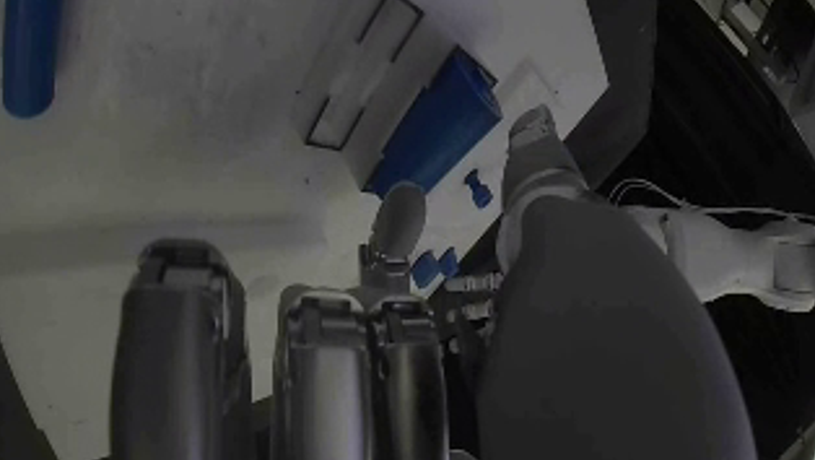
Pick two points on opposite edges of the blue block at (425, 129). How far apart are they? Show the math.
Physical span ≈ 2.7 cm
Opposite edges: (406, 114), (461, 157)
Span in pixels = √((461 − 406)² + (157 − 114)²) = 70 px
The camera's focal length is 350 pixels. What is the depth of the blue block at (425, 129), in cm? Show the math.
Depth = focal length × physical span / span in pixels = 350 × 2.7 / 70 = 13.5 cm
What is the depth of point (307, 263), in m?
0.189
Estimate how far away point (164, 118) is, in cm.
8.9
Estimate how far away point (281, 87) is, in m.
0.114
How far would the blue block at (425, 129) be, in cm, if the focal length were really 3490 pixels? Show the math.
Depth = focal length × physical span / span in pixels = 3490 × 2.7 / 70 = 134.6 cm
